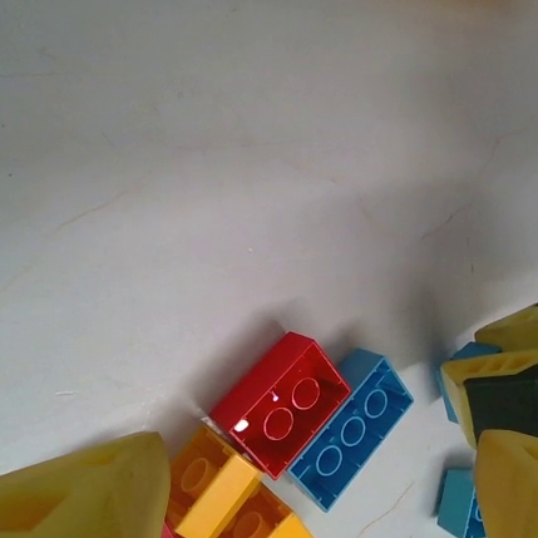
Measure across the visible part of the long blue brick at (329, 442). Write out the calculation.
True span ≈ 6.4 cm
Endpoints: (297, 485), (390, 365)
Span in the image = √((390 − 297)² + (485 − 365)²) = 152 px
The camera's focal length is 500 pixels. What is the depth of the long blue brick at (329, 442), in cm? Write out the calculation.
Depth = focal length × true span / span in the image = 500 × 6.4 / 152 = 21.1 cm
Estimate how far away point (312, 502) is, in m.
0.23
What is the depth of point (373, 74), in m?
0.23
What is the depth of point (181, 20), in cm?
17.9
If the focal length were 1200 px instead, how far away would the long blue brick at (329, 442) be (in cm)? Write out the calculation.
Depth = focal length × true span / span in the image = 1200 × 6.4 / 152 = 50.5 cm
